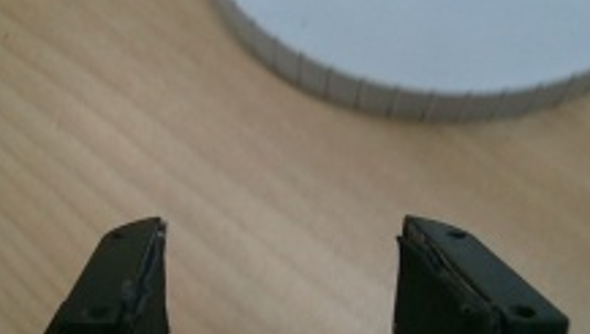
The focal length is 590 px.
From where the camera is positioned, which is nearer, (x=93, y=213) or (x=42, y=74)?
(x=93, y=213)

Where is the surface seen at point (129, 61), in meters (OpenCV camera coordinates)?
(-0.057, -0.036, 0.202)

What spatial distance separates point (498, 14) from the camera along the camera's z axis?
19.3cm

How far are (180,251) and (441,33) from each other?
4.05 inches

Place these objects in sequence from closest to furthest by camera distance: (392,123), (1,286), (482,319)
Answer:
1. (482,319)
2. (1,286)
3. (392,123)

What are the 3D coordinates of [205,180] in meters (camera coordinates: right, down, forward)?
(-0.028, 0.004, 0.182)

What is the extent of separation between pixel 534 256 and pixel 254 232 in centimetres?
7.9

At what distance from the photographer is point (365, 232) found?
174 millimetres

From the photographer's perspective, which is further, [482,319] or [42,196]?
[42,196]

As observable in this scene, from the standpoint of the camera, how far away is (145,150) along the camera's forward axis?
18.7 cm

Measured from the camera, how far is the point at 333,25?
192 millimetres

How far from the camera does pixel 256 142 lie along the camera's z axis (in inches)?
7.39

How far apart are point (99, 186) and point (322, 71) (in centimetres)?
7.8

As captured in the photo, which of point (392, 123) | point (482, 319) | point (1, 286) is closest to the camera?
point (482, 319)

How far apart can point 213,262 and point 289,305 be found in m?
0.026

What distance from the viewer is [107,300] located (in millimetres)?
73

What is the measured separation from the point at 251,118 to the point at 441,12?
0.067m

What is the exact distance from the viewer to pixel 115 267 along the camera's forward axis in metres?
0.082

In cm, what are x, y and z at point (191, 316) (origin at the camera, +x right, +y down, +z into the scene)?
(-3.0, 4.3, 16.3)

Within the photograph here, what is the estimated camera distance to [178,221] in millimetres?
176

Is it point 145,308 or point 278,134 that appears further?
point 278,134

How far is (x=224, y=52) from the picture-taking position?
0.665 ft
